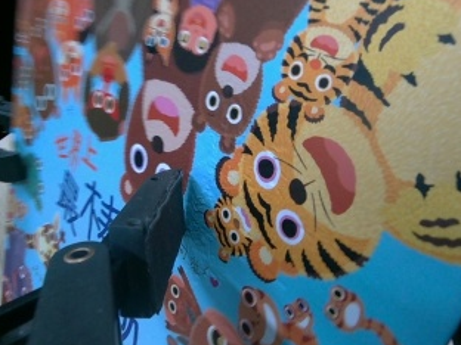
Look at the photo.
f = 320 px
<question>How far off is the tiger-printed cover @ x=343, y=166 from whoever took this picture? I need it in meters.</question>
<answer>About 0.07 meters</answer>
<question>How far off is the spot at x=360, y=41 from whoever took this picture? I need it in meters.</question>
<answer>About 0.06 meters</answer>
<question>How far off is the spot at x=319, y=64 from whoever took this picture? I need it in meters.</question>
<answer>About 0.07 meters</answer>
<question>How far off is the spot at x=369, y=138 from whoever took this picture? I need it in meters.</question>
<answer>About 0.07 meters</answer>
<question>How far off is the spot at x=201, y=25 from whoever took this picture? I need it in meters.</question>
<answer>About 0.09 meters</answer>
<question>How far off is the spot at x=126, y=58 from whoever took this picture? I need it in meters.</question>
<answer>About 0.13 meters</answer>
